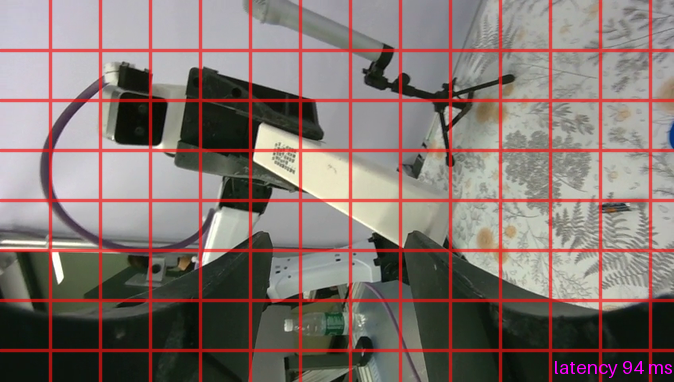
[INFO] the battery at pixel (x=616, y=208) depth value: 14 inches
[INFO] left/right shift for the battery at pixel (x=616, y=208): right by 12 inches
